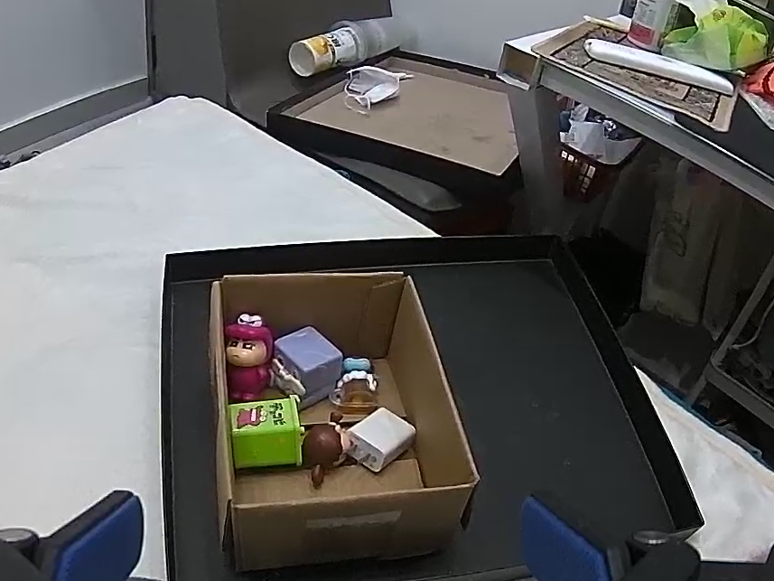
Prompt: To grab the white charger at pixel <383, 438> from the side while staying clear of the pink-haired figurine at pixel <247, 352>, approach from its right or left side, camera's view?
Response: right

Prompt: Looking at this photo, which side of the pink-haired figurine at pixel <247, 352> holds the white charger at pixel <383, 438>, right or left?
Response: right

